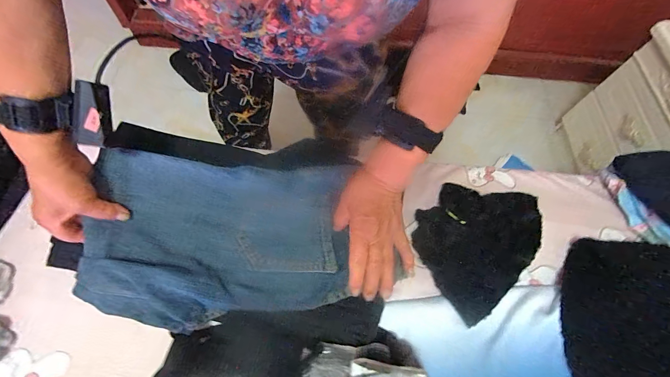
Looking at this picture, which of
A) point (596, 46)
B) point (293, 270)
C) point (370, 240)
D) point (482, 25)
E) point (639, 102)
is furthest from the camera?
point (596, 46)

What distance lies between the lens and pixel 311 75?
0.510m

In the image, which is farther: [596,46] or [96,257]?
[596,46]

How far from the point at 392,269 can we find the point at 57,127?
413mm

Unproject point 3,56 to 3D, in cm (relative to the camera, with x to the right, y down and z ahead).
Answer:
(-31.0, -12.3, 28.6)

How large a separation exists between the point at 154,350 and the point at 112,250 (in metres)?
0.170

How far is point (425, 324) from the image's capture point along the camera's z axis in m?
0.445

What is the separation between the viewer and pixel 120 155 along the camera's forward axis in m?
0.412

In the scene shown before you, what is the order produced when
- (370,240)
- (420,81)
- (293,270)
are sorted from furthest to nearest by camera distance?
(293,270) → (370,240) → (420,81)

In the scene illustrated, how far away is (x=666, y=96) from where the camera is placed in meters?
0.827

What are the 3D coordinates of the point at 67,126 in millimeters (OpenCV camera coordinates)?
(-296, -68, 337)

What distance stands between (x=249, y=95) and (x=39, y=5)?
0.330m

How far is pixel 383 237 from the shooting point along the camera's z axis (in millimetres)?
375

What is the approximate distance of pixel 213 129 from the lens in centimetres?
128.4

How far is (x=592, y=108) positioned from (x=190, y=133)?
4.890ft

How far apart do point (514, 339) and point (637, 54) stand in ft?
3.439

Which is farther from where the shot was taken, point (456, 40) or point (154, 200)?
point (154, 200)

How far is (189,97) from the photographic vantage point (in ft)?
4.053

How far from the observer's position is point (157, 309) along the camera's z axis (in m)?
0.387

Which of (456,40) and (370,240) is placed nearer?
(456,40)

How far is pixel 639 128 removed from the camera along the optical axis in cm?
87.0

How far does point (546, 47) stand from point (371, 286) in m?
1.295

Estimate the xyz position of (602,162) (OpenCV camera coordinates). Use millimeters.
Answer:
(840, -80, 958)
